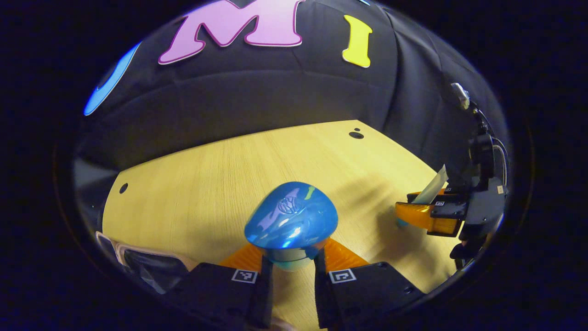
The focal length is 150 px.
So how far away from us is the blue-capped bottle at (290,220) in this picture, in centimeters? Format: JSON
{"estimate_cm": 7.2}
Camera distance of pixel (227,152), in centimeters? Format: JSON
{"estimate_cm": 37.1}
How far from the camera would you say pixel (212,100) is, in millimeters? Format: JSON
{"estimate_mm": 296}
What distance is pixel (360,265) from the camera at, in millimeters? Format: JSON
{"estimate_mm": 71}
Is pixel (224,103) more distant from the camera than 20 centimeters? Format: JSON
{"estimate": true}
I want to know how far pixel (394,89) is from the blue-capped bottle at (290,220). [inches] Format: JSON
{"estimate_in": 34.3}
